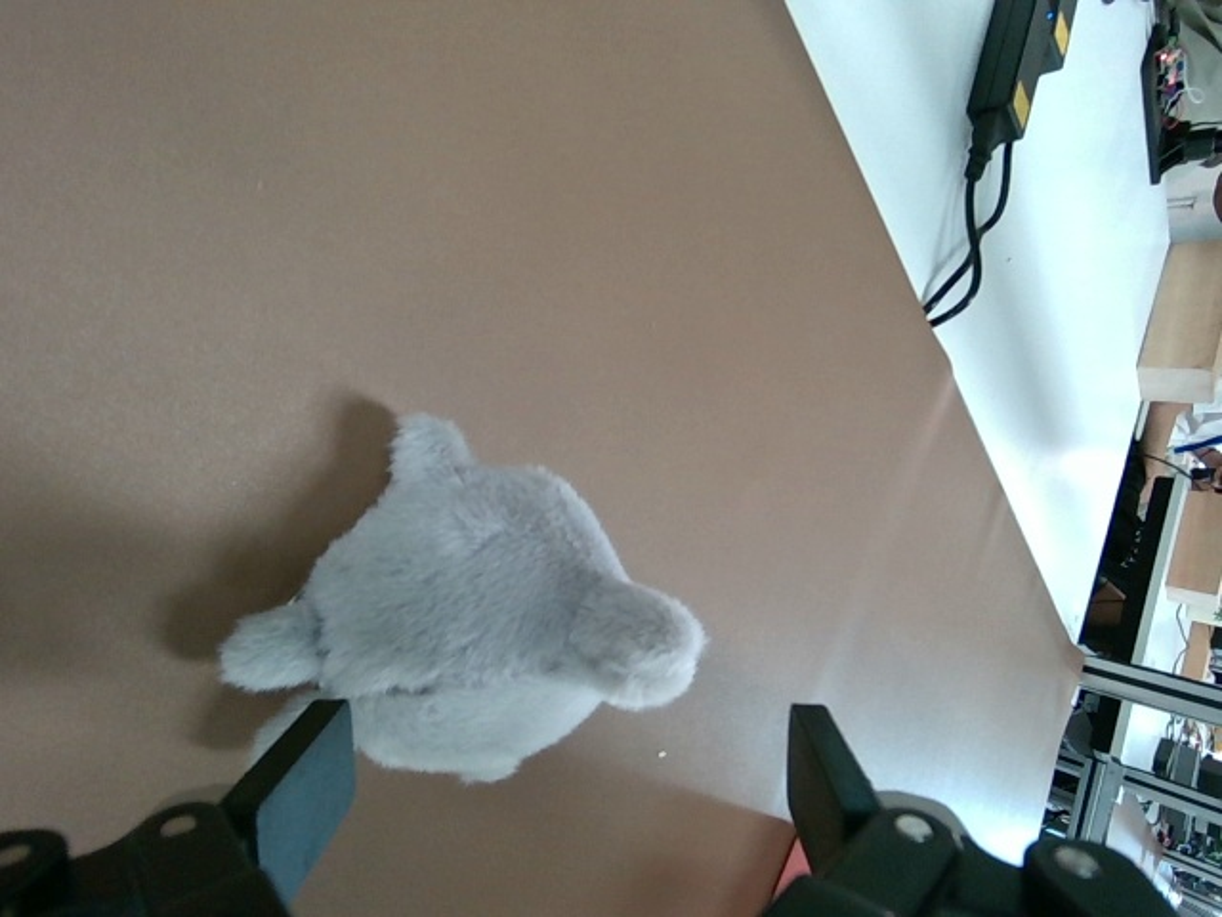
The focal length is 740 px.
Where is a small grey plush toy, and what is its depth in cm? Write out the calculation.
Pixel: (478, 616)
Edges: (378, 761), (585, 503)
Apparent size = √((585 − 378)² + (761 − 503)²) = 331 px
Actual size ≈ 9.2 cm
Distance = focal length × actual size ÷ apparent size = 740 × 9.2 ÷ 331 = 20.6 cm
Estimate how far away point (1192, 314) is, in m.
1.07
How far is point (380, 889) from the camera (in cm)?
24.9
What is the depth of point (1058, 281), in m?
0.74
